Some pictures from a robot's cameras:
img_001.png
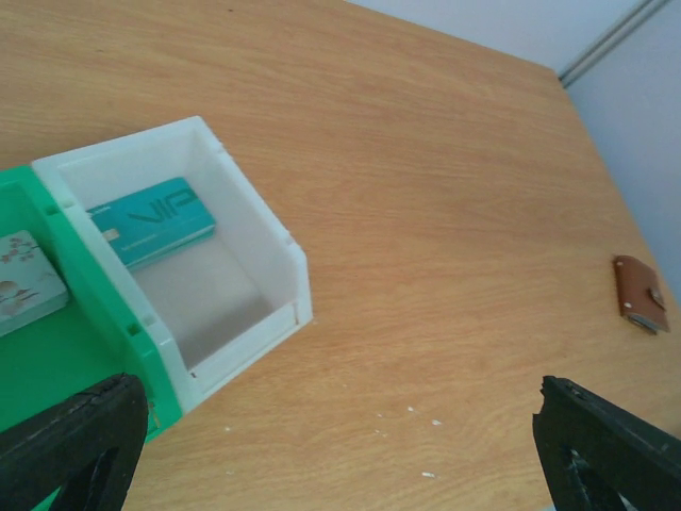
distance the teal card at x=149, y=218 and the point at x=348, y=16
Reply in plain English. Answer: The distance of the teal card at x=149, y=218 from the point at x=348, y=16 is about 47.0 centimeters.
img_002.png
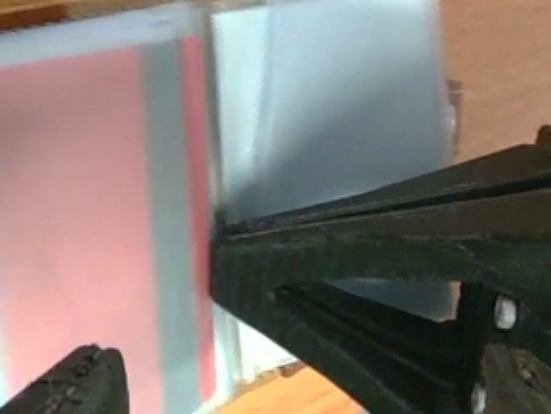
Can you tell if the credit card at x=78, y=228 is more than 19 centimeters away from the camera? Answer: No.
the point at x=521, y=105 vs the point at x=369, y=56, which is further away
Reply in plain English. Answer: Of the point at x=521, y=105 and the point at x=369, y=56, the more remote from the camera is the point at x=521, y=105.
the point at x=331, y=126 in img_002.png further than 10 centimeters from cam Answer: Yes.
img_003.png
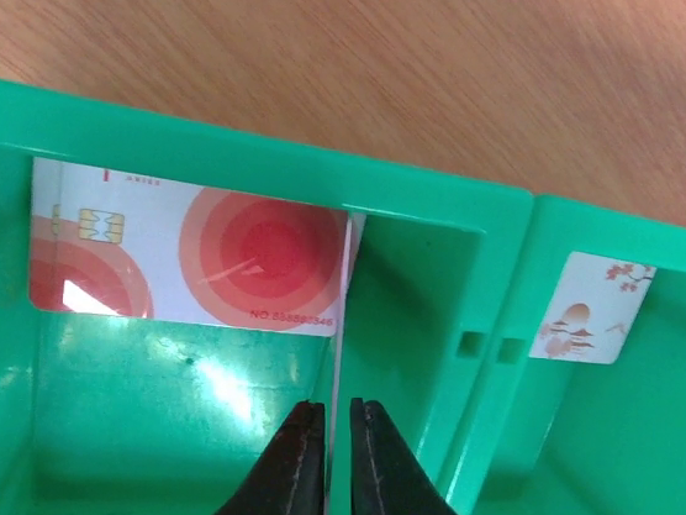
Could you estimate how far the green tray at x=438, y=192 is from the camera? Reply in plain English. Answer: The green tray at x=438, y=192 is at a depth of 9.3 centimeters.
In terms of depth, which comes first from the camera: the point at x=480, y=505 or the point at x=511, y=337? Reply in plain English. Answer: Of the point at x=480, y=505 and the point at x=511, y=337, nearest the camera position is the point at x=511, y=337.
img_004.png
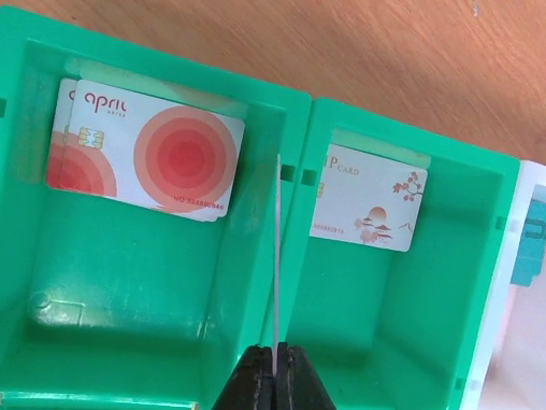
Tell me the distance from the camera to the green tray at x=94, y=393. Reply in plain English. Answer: The camera sees the green tray at x=94, y=393 at a depth of 20.1 centimeters.
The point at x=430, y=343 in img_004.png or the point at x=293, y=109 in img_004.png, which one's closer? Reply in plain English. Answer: Between the point at x=293, y=109 in img_004.png and the point at x=430, y=343 in img_004.png, the one that comes first in depth is the point at x=293, y=109 in img_004.png.
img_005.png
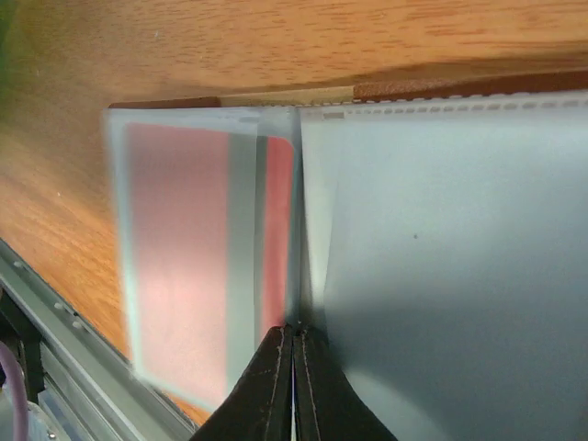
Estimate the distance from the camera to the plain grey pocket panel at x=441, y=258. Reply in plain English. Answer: As far as I can tell, the plain grey pocket panel at x=441, y=258 is 6.4 centimeters from the camera.
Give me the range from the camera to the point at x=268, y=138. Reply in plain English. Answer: In this image, the depth of the point at x=268, y=138 is roughly 8.1 centimeters.
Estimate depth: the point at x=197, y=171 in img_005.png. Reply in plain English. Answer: The point at x=197, y=171 in img_005.png appears at a camera distance of 9.5 centimeters.
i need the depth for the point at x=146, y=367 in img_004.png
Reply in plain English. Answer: Measured from the camera, the point at x=146, y=367 in img_004.png is 23.3 centimeters away.
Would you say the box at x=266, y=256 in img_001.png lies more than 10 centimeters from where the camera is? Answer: Yes.
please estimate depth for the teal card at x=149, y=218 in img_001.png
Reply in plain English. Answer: Measured from the camera, the teal card at x=149, y=218 in img_001.png is 33.2 centimeters away.
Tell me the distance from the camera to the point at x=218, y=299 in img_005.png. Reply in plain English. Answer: The distance between the lens and the point at x=218, y=299 in img_005.png is 10.0 centimeters.
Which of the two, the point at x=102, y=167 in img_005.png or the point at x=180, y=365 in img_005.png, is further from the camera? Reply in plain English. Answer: In terms of distance to the camera, between the point at x=102, y=167 in img_005.png and the point at x=180, y=365 in img_005.png the larger belongs to the point at x=102, y=167 in img_005.png.
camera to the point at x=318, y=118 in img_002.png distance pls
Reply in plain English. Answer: The depth at the point at x=318, y=118 in img_002.png is 17.2 centimeters.
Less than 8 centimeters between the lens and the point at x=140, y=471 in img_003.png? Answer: No.
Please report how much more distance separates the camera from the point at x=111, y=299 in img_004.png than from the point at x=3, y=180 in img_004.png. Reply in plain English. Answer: The camera's distance to the point at x=111, y=299 in img_004.png is greater than its distance to the point at x=3, y=180 in img_004.png by 8.6 centimeters.
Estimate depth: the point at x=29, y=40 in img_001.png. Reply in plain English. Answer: The distance between the lens and the point at x=29, y=40 in img_001.png is 37.6 centimeters.
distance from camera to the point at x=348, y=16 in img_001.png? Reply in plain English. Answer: In camera coordinates, the point at x=348, y=16 in img_001.png has a depth of 62.3 centimeters.
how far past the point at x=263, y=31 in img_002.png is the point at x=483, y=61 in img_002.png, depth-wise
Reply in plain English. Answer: The camera's distance to the point at x=483, y=61 in img_002.png is greater than its distance to the point at x=263, y=31 in img_002.png by 8.3 centimeters.
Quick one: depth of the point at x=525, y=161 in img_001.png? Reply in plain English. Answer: Seen from the camera, the point at x=525, y=161 in img_001.png lies at a depth of 65.9 centimeters.
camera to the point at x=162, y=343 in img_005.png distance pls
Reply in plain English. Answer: The z-distance from the camera to the point at x=162, y=343 in img_005.png is 11.8 centimeters.
